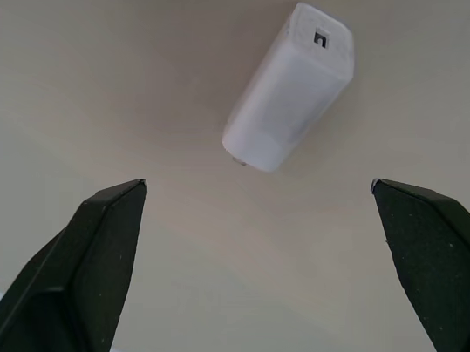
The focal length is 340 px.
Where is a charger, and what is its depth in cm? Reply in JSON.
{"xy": [289, 87], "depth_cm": 11.5}
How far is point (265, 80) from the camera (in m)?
0.118
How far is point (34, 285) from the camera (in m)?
0.059
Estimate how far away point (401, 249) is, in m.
0.089
